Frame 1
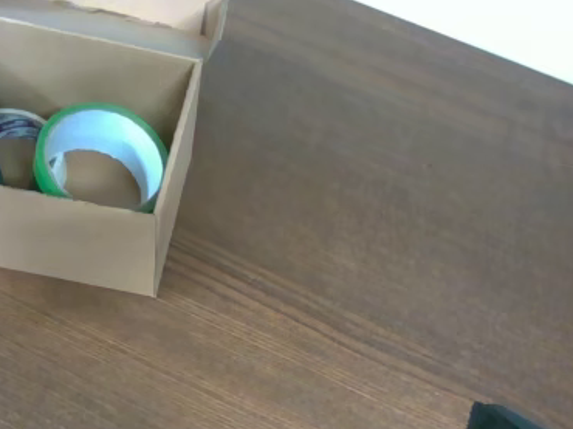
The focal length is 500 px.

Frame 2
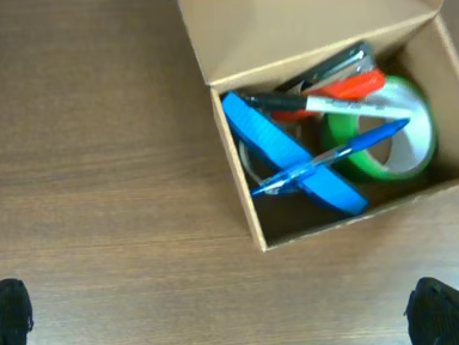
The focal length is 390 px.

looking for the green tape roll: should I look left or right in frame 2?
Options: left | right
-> right
